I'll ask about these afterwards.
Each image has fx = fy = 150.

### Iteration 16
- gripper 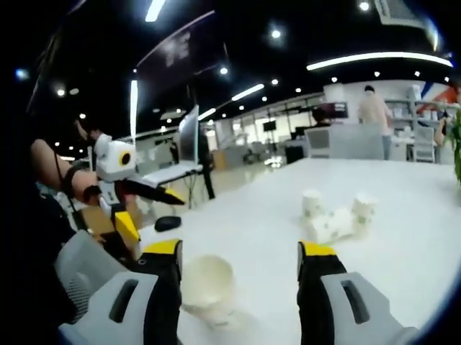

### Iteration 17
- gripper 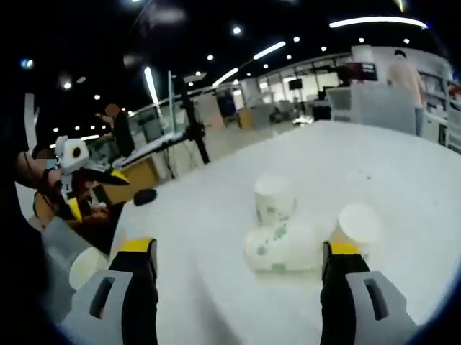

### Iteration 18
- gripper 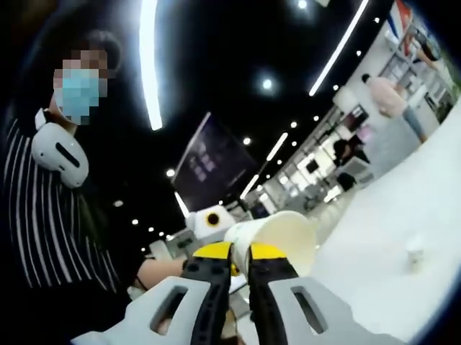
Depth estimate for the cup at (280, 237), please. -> Approximately 0.12 metres
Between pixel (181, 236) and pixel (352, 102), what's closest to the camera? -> Pixel (352, 102)
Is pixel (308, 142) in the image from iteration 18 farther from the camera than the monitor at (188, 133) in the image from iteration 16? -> Yes
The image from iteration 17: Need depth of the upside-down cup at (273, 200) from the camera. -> Approximately 0.18 metres
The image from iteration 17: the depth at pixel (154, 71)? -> Approximately 3.00 metres
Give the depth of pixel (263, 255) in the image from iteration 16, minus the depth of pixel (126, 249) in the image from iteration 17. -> 0.20 metres
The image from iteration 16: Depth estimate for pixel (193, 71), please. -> Approximately 0.50 metres
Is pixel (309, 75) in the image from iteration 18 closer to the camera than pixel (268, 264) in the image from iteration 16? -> No
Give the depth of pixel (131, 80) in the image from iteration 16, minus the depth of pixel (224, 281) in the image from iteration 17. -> 1.99 metres
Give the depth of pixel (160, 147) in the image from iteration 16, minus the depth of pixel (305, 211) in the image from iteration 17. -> 4.79 metres
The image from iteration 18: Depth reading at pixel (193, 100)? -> Approximately 2.14 metres
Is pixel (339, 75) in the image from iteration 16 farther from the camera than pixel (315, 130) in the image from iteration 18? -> No
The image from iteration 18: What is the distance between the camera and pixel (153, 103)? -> Approximately 1.33 metres
